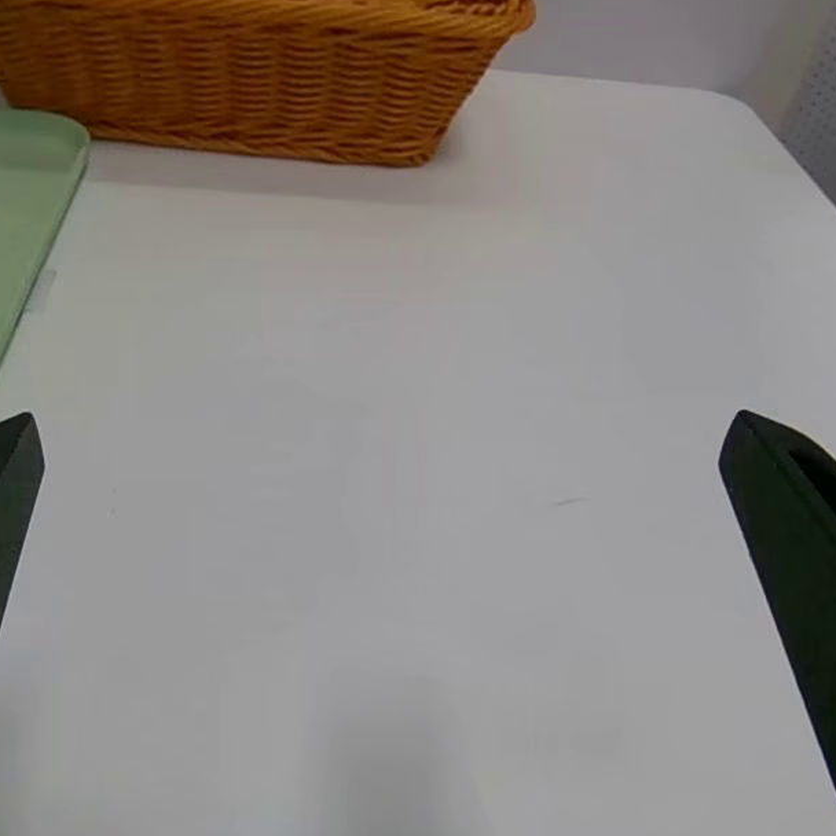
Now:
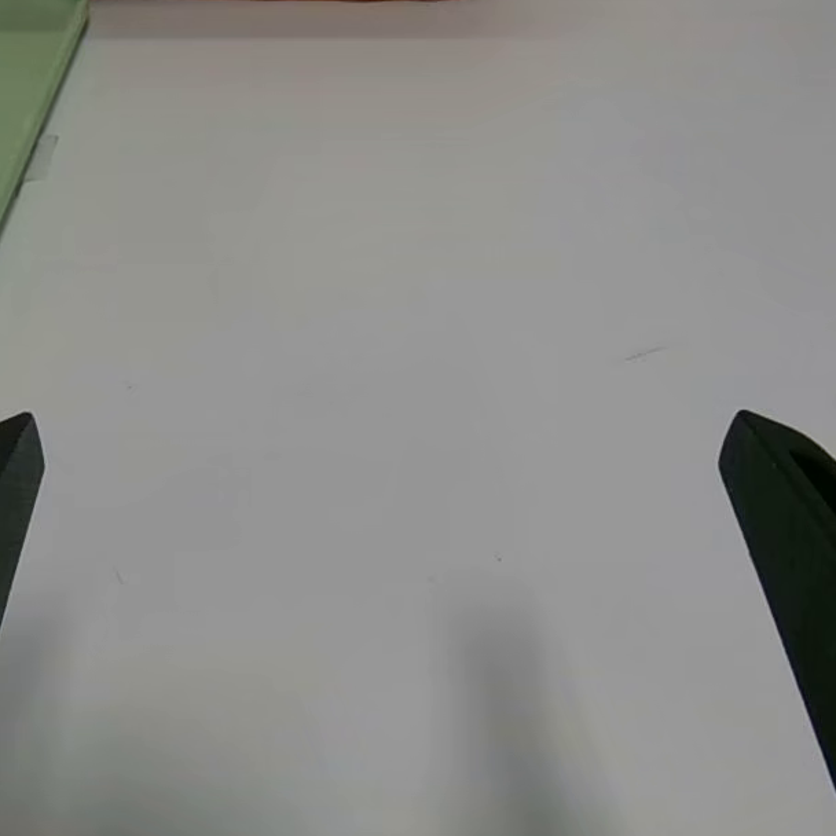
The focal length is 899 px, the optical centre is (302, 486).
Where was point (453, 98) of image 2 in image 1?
[406, 261]
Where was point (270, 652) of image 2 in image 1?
[210, 757]
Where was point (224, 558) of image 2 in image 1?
[177, 671]
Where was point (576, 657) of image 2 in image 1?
[469, 775]
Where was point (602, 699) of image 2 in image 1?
[488, 812]
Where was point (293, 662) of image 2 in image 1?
[229, 766]
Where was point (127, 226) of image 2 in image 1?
[111, 361]
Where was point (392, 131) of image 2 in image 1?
[350, 289]
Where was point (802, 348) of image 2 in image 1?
[683, 511]
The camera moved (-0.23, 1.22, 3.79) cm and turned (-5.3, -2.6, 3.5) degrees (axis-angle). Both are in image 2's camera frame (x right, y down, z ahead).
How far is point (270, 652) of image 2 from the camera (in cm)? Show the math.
In image 1: (210, 757)
Lens distortion: small
With the camera's turn undone = (210, 757) rotated by (5.3, 2.6, -3.5) degrees = (266, 672)
Shift in y = 672 − 652 = 20 px
Pixels from centre = 672 − 486 = 186 px
Depth = (focal length × move down − pixels from centre × move ahead) ÷ shift = (899 × 1.22 − 186 × 3.79) ÷ 20 = (1096.78 − 704.94) ÷ 20 = 391.84 ÷ 20 = 19.6 cm
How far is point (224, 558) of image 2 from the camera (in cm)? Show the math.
In image 1: (177, 671)
Lens distortion: small
With the camera's turn undone = (177, 671) rotated by (5.3, 2.6, -3.5) degrees = (229, 591)
Shift in y = 591 − 558 = 33 px
Pixels from centre = 591 − 486 = 105 px
Depth = (focal length × move down − pixels from centre × move ahead) ÷ shift = (899 × 1.22 − 105 × 3.79) ÷ 33 = (1096.78 − 397.95) ÷ 33 = 698.83 ÷ 33 = 21.2 cm
